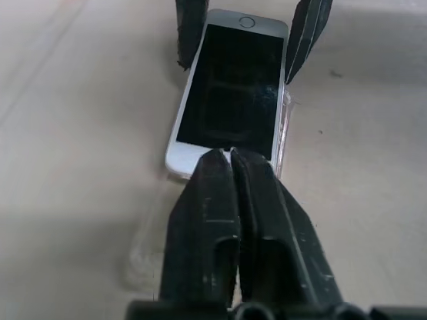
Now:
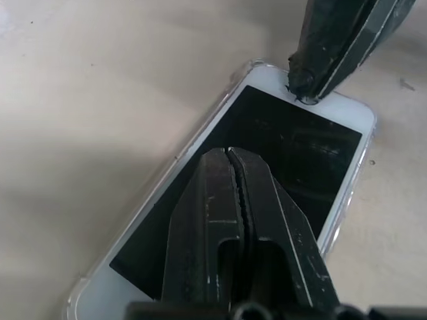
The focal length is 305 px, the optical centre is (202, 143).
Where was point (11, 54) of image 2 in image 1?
[57, 121]
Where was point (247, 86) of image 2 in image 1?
moved
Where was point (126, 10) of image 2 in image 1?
[131, 70]
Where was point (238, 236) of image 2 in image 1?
on the gripper
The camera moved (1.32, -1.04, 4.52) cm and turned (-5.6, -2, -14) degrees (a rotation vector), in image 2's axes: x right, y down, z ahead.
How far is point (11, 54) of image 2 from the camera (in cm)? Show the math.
Same point in image 1: (57, 121)
Lens distortion: small
With the camera's turn undone = (57, 121) rotated by (5.6, 2, 14) degrees = (81, 58)
Disparity in x = 81 − 11 = 70 px
Pixels from centre = 81 − 202 = -121 px
Depth = (focal length × move right − pixels from centre × move ahead) / disparity = (305 × 1.32 − (-121) × 4.52) / 70 = (402.6 − (-546.92)) / 70 = 949.52 / 70 = 13.6 cm
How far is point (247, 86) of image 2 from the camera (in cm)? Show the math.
Same point in image 1: it moved, so can't triangulate
Estimated depth ≈ 13.0 cm
